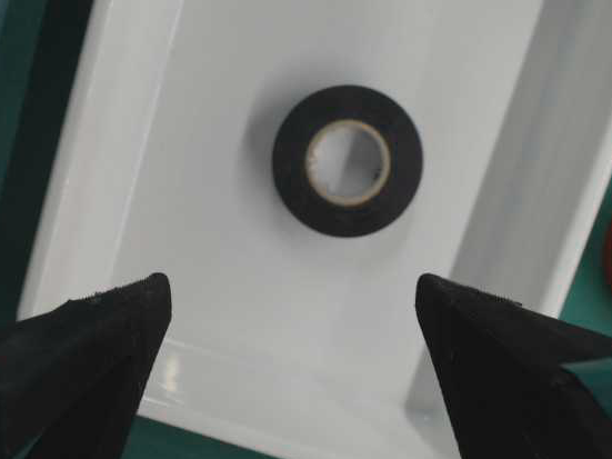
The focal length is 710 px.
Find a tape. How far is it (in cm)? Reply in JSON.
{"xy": [349, 145], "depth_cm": 32.3}
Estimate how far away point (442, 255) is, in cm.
33.2
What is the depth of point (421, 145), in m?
0.31
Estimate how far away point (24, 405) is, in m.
0.09
